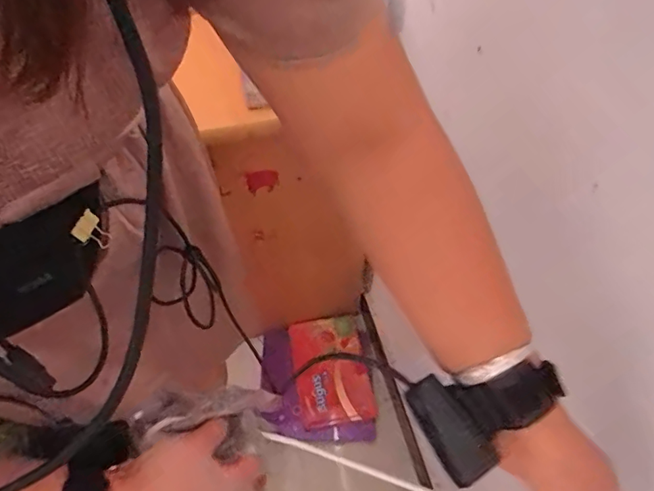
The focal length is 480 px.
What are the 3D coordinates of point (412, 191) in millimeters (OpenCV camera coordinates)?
(58, -36, 329)

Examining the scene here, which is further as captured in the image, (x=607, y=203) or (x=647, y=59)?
(x=607, y=203)

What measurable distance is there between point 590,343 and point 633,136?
0.249 metres

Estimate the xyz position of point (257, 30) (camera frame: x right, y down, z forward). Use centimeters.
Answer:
(-3.6, -11.1, 25.1)

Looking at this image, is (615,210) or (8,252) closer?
(8,252)

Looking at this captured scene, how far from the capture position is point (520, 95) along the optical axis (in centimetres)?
39.8

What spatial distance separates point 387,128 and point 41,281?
28.9 cm

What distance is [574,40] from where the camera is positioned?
31.0 cm

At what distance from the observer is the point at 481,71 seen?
41.7cm

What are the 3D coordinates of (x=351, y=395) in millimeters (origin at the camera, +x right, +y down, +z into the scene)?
(57, 353, 1141)

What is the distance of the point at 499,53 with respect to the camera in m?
0.385

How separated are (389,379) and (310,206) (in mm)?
490

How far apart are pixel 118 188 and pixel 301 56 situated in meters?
0.260

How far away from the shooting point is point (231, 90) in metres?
0.701

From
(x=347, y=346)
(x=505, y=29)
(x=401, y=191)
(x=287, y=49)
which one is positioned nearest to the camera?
(x=287, y=49)

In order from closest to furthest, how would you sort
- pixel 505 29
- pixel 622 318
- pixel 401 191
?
pixel 401 191 → pixel 505 29 → pixel 622 318

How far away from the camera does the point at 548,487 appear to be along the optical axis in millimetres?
331

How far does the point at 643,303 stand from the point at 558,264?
3.18 inches

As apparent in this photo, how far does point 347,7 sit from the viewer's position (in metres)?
0.233

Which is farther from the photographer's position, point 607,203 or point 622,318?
point 622,318

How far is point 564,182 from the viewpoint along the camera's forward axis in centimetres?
41.9

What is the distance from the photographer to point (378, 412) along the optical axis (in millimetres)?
1122

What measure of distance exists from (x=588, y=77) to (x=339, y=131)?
16.7 centimetres
